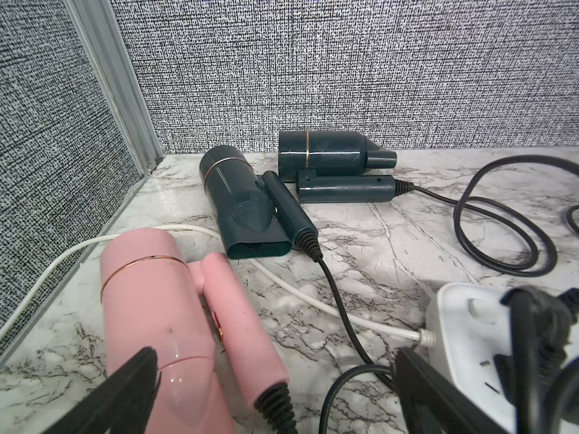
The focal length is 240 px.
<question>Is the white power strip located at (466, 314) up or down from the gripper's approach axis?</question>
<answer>down</answer>
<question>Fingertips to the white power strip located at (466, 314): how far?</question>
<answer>6.3 inches</answer>
